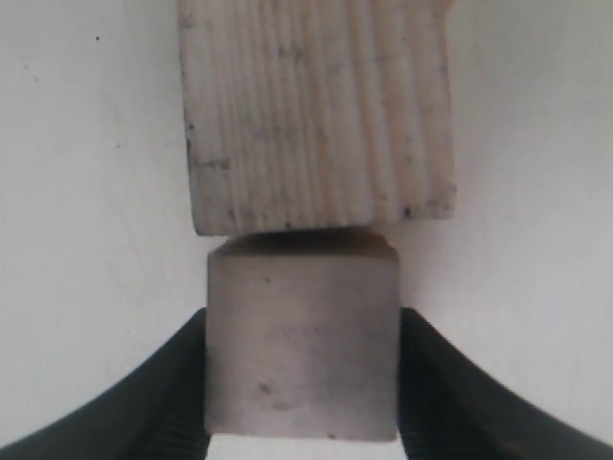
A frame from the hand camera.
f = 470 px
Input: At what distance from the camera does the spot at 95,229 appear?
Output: 0.139 m
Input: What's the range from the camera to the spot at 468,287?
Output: 0.129 m
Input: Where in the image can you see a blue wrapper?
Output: This image doesn't seem to have a blue wrapper in it.
